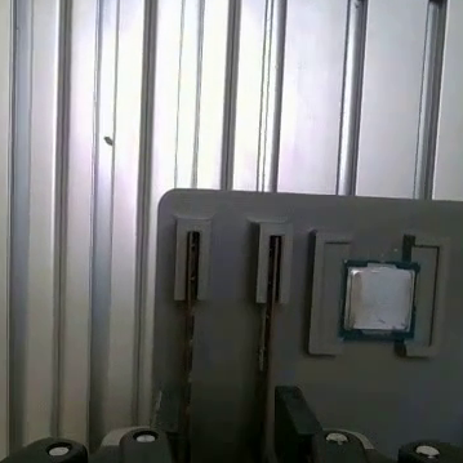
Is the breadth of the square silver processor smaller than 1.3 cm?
no

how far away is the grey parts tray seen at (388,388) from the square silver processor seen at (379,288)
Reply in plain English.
distance from the square silver processor seen at (379,288) to the grey parts tray seen at (388,388) is roughly 5.4 cm

